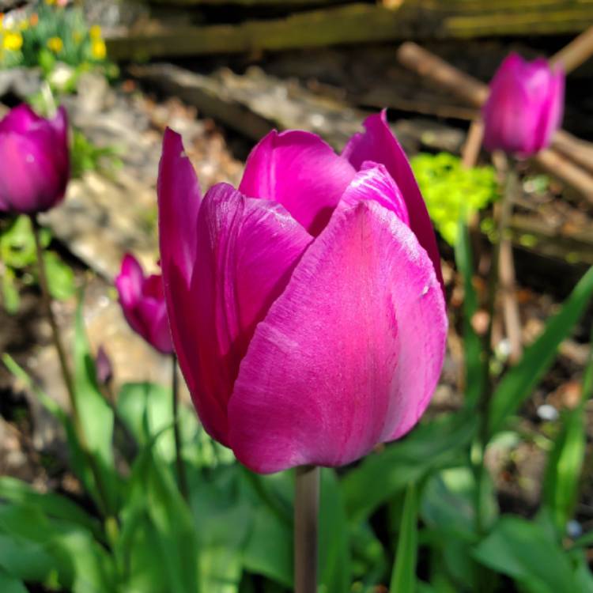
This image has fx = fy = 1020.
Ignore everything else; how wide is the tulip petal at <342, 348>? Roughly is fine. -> 33 mm
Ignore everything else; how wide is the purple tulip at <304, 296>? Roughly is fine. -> 50 mm
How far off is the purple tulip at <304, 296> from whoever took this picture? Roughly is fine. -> 181 mm
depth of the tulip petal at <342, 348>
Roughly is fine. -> 186 mm
